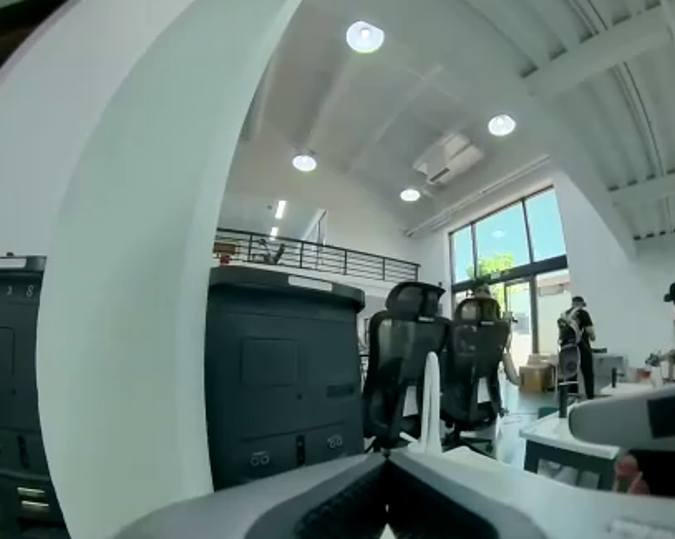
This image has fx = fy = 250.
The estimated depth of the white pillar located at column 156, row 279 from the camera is 0.3 meters.
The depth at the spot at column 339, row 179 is 6.8 meters.
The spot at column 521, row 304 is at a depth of 4.6 meters.
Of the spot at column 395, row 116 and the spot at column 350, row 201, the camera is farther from the spot at column 350, row 201.
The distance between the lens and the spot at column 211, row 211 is 0.5 meters.
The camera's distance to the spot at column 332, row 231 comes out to 6.7 meters.
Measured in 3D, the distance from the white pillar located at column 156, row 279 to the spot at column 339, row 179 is 6.9 meters.
